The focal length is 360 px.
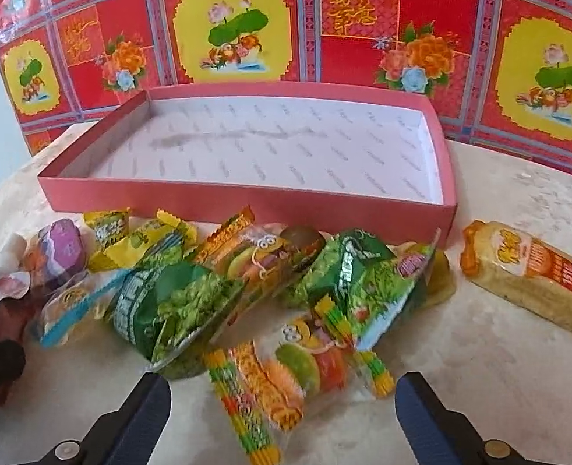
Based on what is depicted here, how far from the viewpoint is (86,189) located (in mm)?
213

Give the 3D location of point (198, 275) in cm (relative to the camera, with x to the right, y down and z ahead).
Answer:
(-3.5, 1.7, 13.9)

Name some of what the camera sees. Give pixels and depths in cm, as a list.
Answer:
- orange wafer packet (540, 275): 14.2 cm
- empty pink box (249, 194): 18.6 cm

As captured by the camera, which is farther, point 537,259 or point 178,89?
point 178,89

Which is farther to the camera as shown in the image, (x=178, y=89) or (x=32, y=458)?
(x=178, y=89)

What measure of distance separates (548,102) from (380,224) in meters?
0.23

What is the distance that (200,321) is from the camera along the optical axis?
12.7 cm

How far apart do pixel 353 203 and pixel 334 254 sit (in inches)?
1.51

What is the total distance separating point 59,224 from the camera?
0.20 meters

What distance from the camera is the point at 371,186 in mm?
230

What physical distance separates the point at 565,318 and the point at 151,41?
399 millimetres

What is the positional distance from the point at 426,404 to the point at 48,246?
0.21 meters

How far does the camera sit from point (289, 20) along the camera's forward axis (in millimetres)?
272

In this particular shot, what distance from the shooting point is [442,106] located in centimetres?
28.5

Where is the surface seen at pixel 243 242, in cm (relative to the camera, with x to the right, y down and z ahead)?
(-1.9, 0.5, 16.3)

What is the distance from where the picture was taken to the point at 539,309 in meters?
0.14

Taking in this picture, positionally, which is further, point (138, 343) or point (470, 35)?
point (470, 35)

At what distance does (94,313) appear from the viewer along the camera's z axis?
0.437 ft
